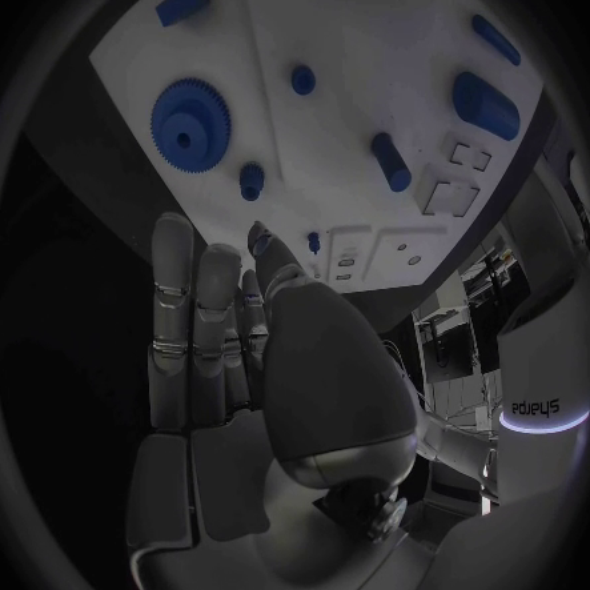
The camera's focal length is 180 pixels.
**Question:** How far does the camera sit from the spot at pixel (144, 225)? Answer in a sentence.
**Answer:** The spot at pixel (144, 225) appears at a camera distance of 17.1 cm.

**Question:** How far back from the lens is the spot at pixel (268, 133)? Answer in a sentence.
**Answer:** The distance between the camera and the spot at pixel (268, 133) comes out to 11.9 cm.

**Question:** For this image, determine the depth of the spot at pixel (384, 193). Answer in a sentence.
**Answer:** Seen from the camera, the spot at pixel (384, 193) lies at a depth of 16.9 cm.

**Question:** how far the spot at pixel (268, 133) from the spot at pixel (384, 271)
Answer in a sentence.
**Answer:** The real-world distance between the spot at pixel (268, 133) and the spot at pixel (384, 271) is approximately 24.8 cm.

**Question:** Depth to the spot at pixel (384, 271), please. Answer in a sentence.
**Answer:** The range from the camera to the spot at pixel (384, 271) is 28.4 cm.

